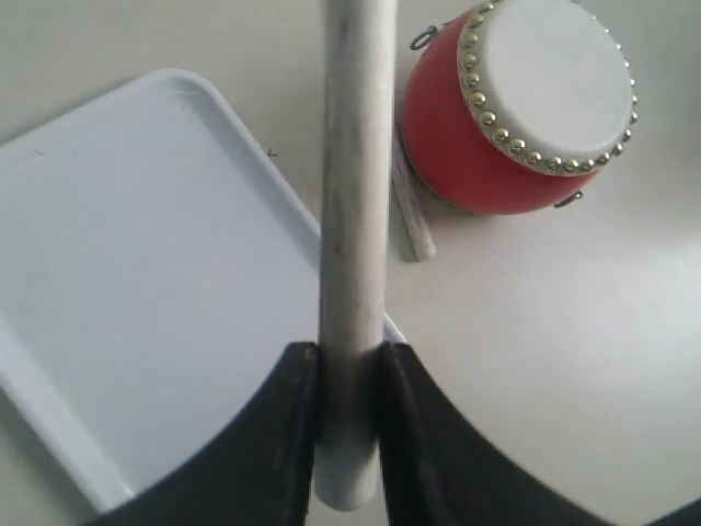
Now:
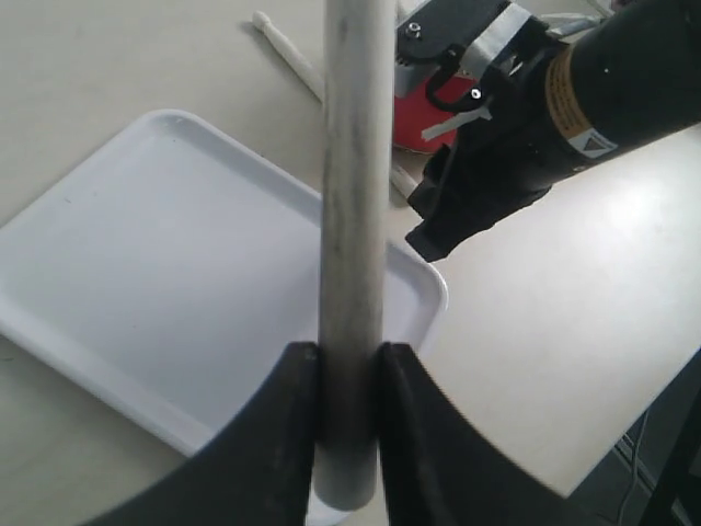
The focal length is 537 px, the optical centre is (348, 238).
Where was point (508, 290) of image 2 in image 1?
[476, 394]
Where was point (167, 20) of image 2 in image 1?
out of view
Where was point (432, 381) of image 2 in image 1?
on the gripper
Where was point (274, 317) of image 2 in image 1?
[211, 348]
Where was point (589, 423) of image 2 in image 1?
out of view
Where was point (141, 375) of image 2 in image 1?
[52, 370]
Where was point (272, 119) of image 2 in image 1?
[301, 115]
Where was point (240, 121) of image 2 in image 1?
[265, 106]
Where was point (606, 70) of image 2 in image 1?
moved
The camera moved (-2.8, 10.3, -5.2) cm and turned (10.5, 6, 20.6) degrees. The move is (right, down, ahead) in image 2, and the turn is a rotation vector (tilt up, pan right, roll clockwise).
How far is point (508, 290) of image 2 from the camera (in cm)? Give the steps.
In image 1: (476, 394)
Lens distortion: small
Corrected for the turn = (476, 394) rotated by (-10.5, -6, -20.6) degrees = (491, 451)
Shift in y = 451 - 290 = 161 px
Pixels from centre = 451 - 238 = 213 px
Depth = (focal length * move down - pixels from centre * move ahead) / shift = (537 * 10.3 - 213 * (-5.2)) / 161 = (5531.1 - (-1107.6)) / 161 = 6638.7 / 161 = 41.2 cm
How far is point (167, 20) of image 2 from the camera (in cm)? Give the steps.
In image 1: out of view, so can't triangulate
Depth by eye ≈ 46.6 cm
